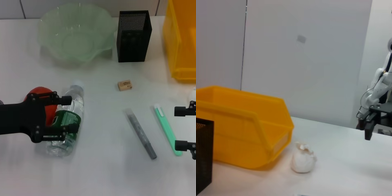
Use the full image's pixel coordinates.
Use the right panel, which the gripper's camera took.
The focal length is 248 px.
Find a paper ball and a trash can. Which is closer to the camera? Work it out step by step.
Paper ball: at (303, 158), depth ~ 49.7 cm
Trash can: at (235, 127), depth ~ 45.2 cm
Depths: 45.2 < 49.7
Closer: trash can
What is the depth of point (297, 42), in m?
0.822
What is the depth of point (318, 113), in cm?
85.5
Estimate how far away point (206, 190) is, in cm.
40.7
